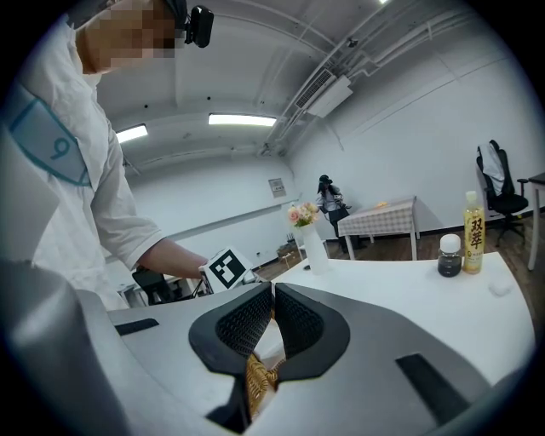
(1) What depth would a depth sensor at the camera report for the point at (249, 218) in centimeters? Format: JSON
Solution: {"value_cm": 307}
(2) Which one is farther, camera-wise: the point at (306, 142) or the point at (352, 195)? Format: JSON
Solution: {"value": "point at (306, 142)"}
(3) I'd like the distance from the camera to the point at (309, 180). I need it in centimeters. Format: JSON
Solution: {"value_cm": 330}
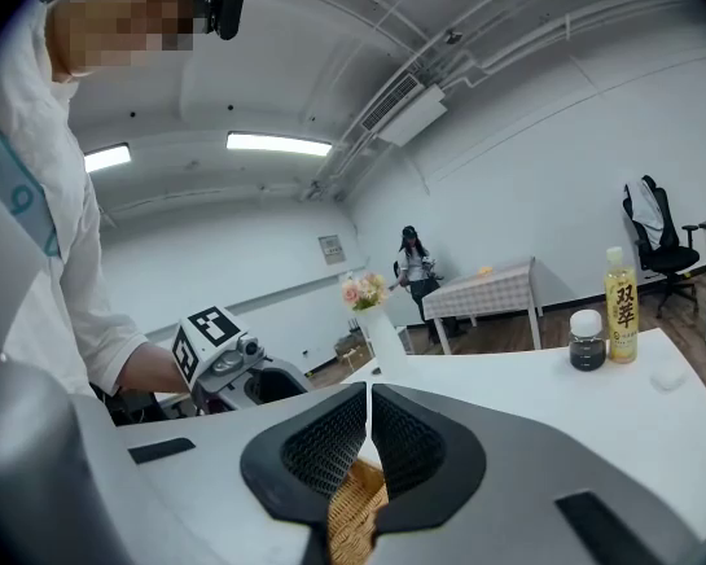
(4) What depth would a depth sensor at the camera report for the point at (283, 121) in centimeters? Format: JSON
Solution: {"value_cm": 199}
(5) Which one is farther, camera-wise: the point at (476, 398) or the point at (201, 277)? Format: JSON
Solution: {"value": "point at (201, 277)"}
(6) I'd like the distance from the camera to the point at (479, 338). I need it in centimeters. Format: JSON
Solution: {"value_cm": 200}
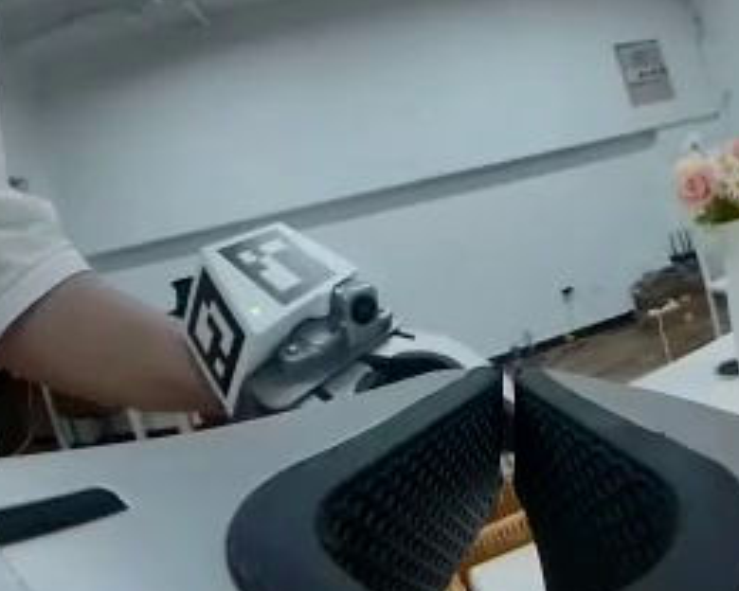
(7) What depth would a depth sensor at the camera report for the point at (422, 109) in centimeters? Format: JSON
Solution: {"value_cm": 275}
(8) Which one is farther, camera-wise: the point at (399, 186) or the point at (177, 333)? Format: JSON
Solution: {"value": "point at (399, 186)"}
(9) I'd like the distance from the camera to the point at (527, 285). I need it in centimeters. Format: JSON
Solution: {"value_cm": 292}
